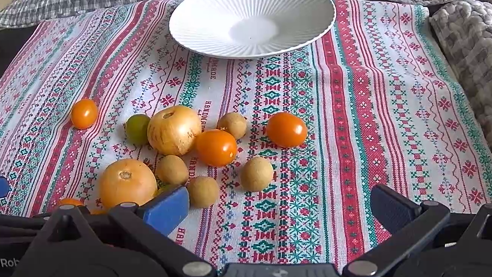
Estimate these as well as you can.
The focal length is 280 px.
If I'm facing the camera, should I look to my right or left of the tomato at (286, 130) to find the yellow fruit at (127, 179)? Right
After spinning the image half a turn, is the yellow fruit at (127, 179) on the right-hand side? Yes
